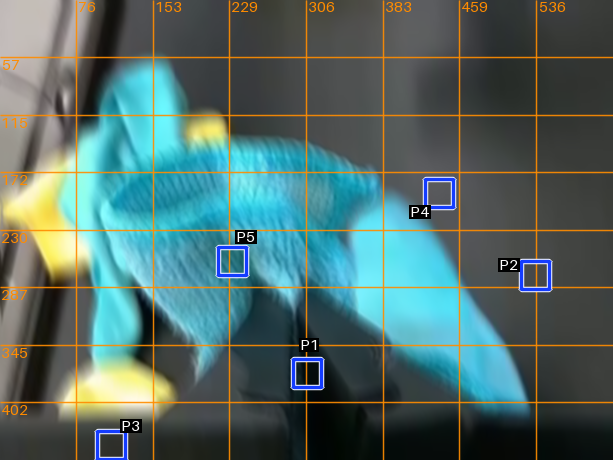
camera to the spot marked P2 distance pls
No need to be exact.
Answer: I'd say 33 cm.
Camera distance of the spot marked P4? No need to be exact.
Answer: It's about 37 cm away.
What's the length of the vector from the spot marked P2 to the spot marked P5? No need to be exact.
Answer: It's about 28 cm.
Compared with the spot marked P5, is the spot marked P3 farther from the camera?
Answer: no
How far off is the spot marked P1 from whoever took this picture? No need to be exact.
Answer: It's about 8 cm away.
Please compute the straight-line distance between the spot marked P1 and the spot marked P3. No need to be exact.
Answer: That's roughly 5 cm.
